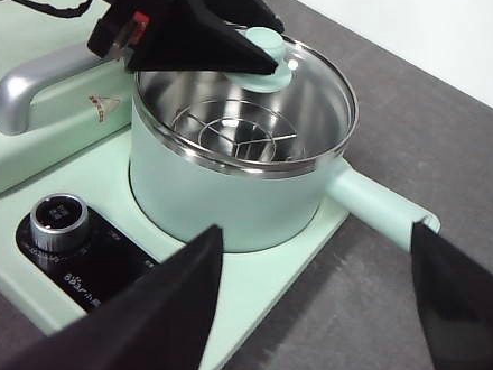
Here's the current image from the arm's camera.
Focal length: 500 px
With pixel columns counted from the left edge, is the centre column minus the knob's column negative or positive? positive
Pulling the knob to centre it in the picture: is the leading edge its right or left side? right
